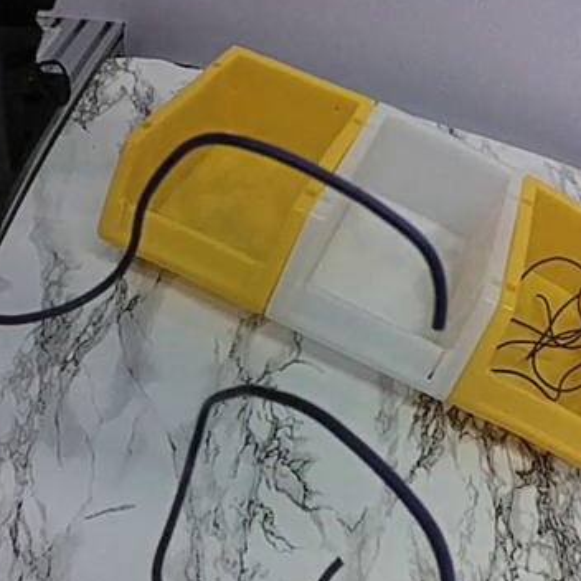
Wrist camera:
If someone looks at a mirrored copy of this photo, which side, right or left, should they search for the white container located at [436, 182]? left
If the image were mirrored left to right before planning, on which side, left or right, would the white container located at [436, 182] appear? left
